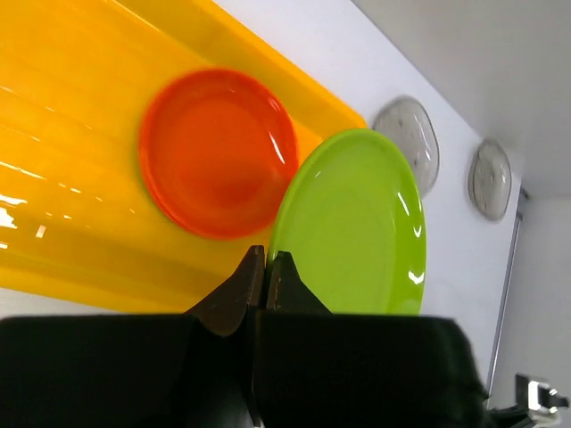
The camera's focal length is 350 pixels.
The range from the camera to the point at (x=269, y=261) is 13 cm.
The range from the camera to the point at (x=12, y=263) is 25 cm.
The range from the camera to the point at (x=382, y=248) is 22 cm.
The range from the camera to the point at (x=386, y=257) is 23 cm.
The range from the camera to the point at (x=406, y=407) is 3 cm.
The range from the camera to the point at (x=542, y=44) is 43 cm.
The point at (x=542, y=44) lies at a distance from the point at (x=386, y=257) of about 40 cm.
